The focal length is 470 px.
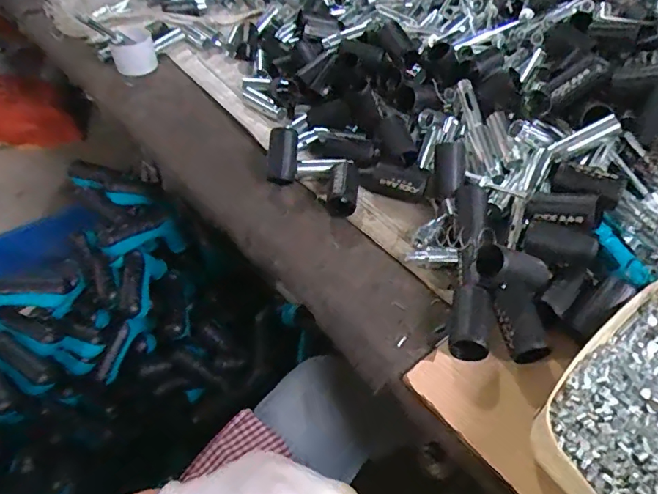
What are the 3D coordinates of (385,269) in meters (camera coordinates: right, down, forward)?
(0.059, 0.023, 0.492)

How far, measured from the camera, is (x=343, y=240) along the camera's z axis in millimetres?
515

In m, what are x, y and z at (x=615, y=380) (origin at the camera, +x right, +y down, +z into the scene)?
(0.220, 0.102, 0.365)

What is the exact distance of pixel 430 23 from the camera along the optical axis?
71.9cm

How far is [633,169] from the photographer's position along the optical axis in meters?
0.485

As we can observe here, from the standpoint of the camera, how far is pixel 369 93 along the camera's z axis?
22.67 inches

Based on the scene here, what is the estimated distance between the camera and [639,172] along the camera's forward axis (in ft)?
1.569

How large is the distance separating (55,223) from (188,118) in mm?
539

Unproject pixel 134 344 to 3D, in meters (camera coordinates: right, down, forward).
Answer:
(-0.313, 0.156, 0.762)

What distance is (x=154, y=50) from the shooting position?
0.754 m

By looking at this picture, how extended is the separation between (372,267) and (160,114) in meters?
0.376

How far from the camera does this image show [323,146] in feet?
1.978

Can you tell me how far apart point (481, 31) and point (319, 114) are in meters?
0.287

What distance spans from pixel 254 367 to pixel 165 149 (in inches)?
12.89

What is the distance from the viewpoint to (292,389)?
0.530 meters

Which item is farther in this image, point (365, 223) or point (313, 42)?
point (313, 42)

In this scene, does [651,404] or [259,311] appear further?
[259,311]

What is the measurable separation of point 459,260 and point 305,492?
10.96 inches

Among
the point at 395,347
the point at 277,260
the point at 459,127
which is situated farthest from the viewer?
the point at 459,127

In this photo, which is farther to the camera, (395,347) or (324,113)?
(324,113)

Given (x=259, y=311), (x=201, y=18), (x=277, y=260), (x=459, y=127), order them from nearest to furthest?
(x=277, y=260)
(x=459, y=127)
(x=259, y=311)
(x=201, y=18)

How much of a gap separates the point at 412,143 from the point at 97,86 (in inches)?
21.50

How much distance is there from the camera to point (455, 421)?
1.239ft
